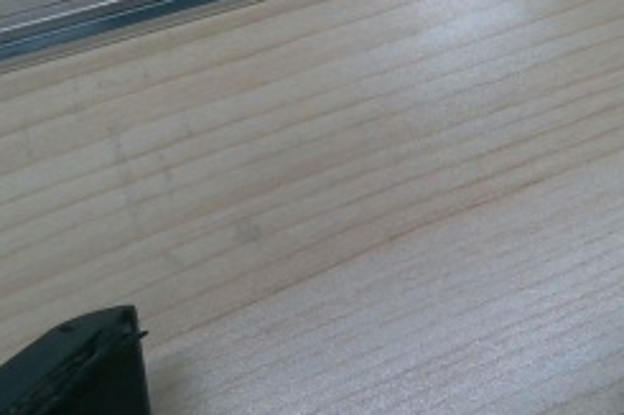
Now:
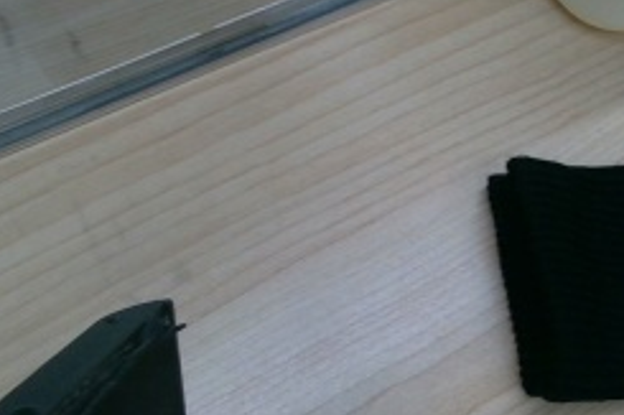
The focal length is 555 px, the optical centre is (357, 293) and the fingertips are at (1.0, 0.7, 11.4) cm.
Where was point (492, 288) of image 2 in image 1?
out of view
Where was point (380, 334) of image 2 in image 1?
[554, 347]
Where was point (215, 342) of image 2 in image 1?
[286, 334]
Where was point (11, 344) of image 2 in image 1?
out of view
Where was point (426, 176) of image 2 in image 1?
[615, 129]
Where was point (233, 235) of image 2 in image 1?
[328, 183]
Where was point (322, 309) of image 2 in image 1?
[459, 299]
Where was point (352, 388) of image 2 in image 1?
out of view
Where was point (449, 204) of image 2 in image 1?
out of view
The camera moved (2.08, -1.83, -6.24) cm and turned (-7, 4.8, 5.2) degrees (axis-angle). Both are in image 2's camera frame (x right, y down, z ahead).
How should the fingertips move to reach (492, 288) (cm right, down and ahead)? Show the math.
Same point in image 1: out of view, so can't triangulate
Depth: about 17.4 cm
Right of the camera = (x - centre x) * depth / focal length = (492 - 357) * 17.4 / 555 = 4.2 cm
Down from the camera = (y - centre y) * depth / focal length = (288 - 293) * 17.4 / 555 = -0.2 cm
Offset = (right, down, depth) - fingertips = (4.2, -0.2, 17.4) - (1.0, 0.7, 11.4) = (3.2, -0.9, 6.0) cm
Is that point where the fingertips would close? no
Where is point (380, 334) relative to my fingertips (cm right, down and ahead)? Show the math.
Same point in image 1: (554, 347)
Lens distortion: small
With the camera's turn undone = (554, 347) rotated by (7, -4.8, -5.2) degrees = (504, 263)
Parallax in x = 504 - 380 = 124 px
Pixels from centre = 504 - 357 = 147 px
Depth = (focal length * move right - pixels from centre * move ahead) / parallax = (555 * 2.08 - 147 * (-6.24)) / 124 = (1154.4 - (-917.28)) / 124 = 2071.68 / 124 = 16.7 cm
Right of the camera = (x - centre x) * depth / focal length = (380 - 357) * 16.7 / 555 = 0.7 cm
Down from the camera = (y - centre y) * depth / focal length = (334 - 293) * 16.7 / 555 = 1.2 cm
Offset = (right, down, depth) - fingertips = (0.7, 1.2, 16.7) - (1.0, 0.7, 11.4) = (-0.3, 0.5, 5.3) cm
Is that point where the fingertips would close? no
